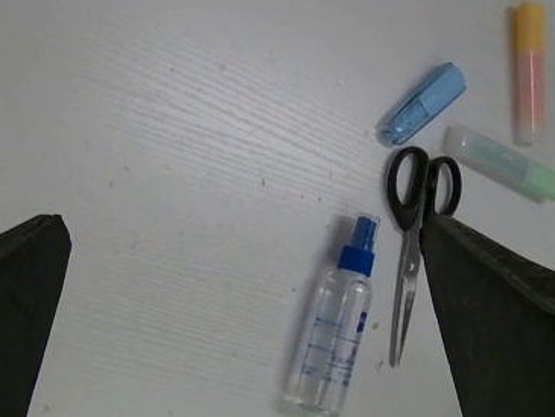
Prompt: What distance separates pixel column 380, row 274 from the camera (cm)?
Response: Maybe 43 centimeters.

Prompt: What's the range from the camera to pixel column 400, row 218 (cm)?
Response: It's about 43 centimeters away.

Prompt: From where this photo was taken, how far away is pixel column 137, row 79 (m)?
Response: Approximately 0.35 meters.

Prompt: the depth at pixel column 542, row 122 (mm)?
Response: It's roughly 493 millimeters from the lens.

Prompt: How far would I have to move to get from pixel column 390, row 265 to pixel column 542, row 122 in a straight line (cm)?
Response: 19 centimeters

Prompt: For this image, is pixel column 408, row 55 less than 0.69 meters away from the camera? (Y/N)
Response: Y

